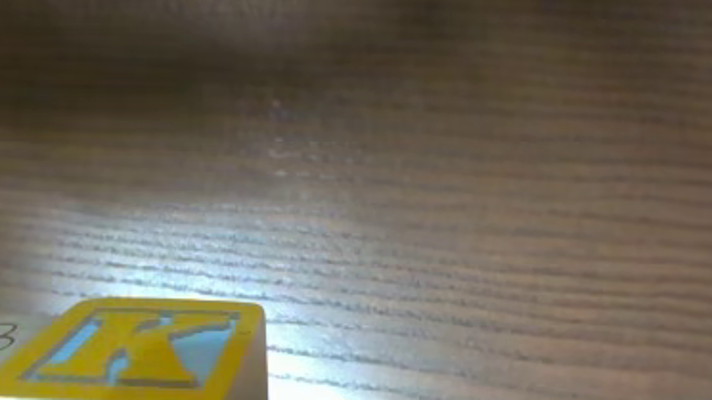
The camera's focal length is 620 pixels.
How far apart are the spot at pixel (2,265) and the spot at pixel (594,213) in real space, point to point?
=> 17.5 centimeters
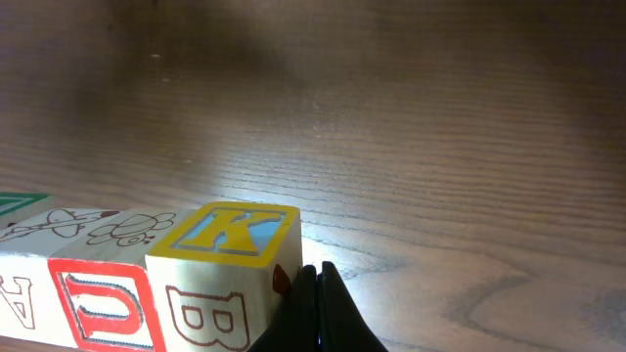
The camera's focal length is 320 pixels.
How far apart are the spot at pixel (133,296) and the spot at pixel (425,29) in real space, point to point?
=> 20.9 centimeters
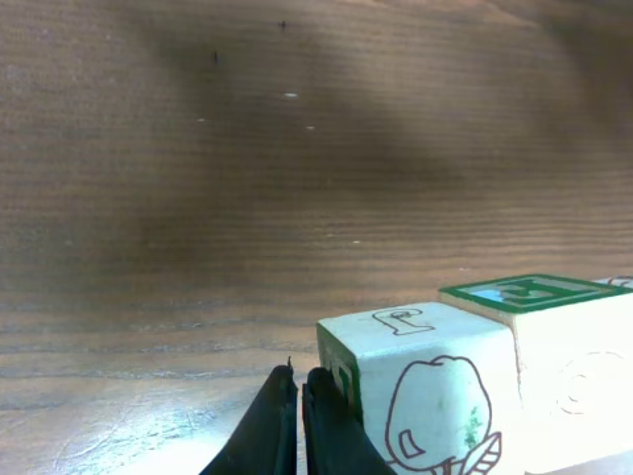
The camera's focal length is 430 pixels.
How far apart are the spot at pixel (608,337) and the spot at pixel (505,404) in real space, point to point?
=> 2.6 centimeters
